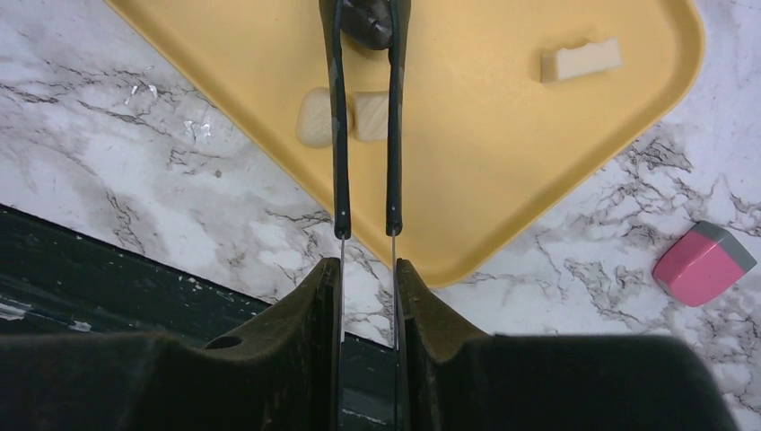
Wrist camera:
**Question:** Please compare the dark chocolate at (368, 25) and the pink eraser at (704, 262) and say which is nearer to the camera. Reply in plain English.
**Answer:** The dark chocolate sits closer.

**Question:** how wide would u say the pink eraser at (704, 262) is
[cm] Reply in plain English.
**Answer:** 5.3cm or so.

